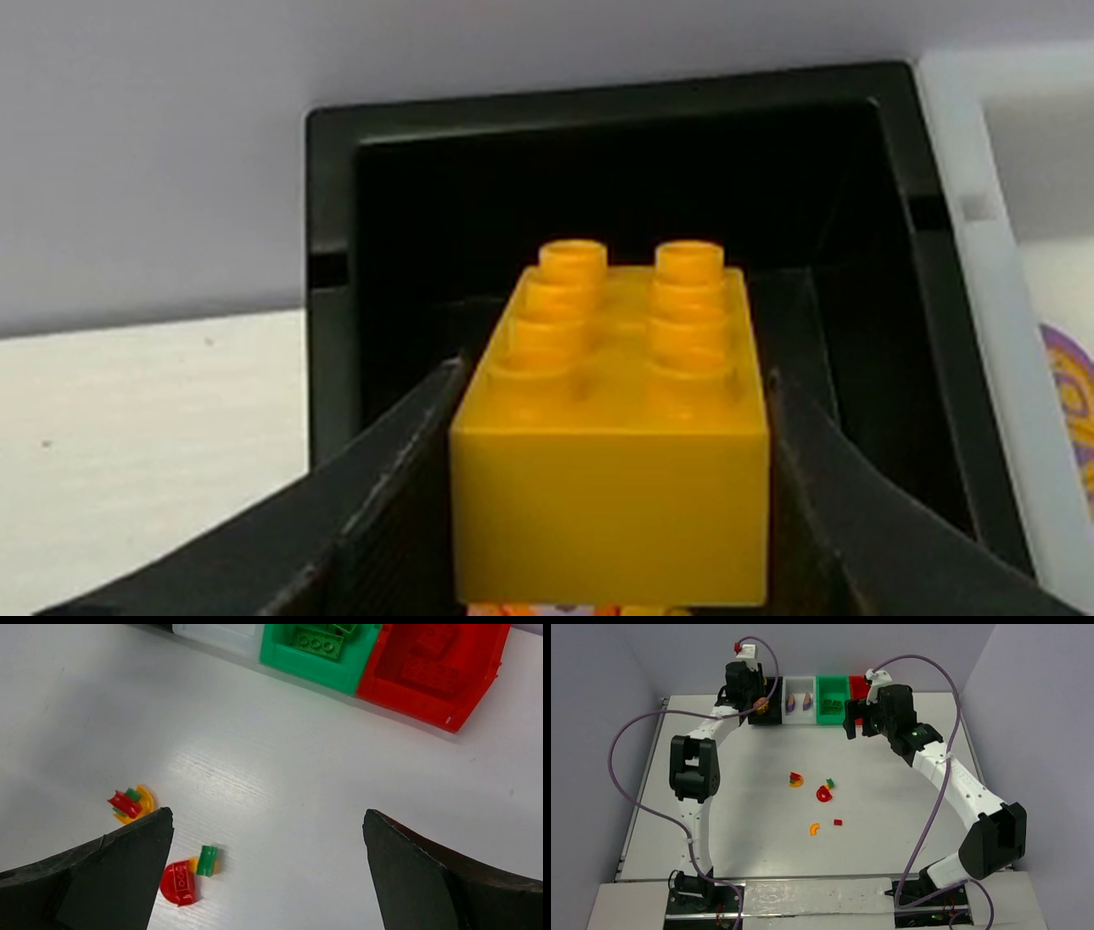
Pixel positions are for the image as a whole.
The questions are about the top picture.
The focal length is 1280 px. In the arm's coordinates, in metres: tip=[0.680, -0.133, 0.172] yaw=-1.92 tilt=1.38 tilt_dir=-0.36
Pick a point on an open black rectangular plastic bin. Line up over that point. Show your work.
Open black rectangular plastic bin: at (612, 115)
Going straight down, the gripper lands at: (616, 392)
Error right in the image ≈ -0.003 m
Error up in the image ≈ 0.085 m
Image right, in the arm's axes = (cos(yaw), sin(yaw)) = (cos(-1.92), sin(-1.92)) = (-0.342, -0.940)
Image up, in the arm's axes = (-sin(yaw), cos(yaw)) = (0.940, -0.342)
Move = error right · image right + error up · image up = -0.003 · (-0.342, -0.940) + 0.085 · (0.940, -0.342) = (0.081, -0.026) m
Target = tip + move = (0.680, -0.133) + (0.081, -0.026) = (0.761, -0.159) m
Length of the move = √(0.081² + (-0.026)²) = 0.085 m
Already lined up (within 0.02 m)? 0.085 ≥ 0.02, so no
